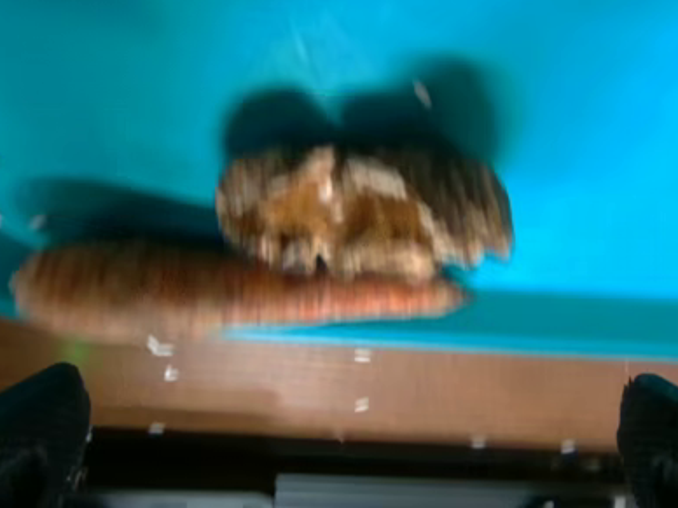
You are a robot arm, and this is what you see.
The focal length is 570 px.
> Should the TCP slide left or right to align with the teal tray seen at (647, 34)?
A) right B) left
A
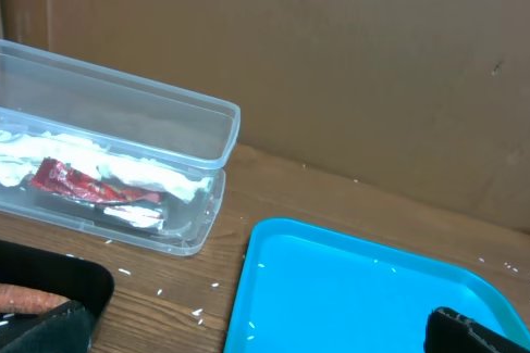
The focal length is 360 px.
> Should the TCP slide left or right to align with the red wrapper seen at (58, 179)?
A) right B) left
B
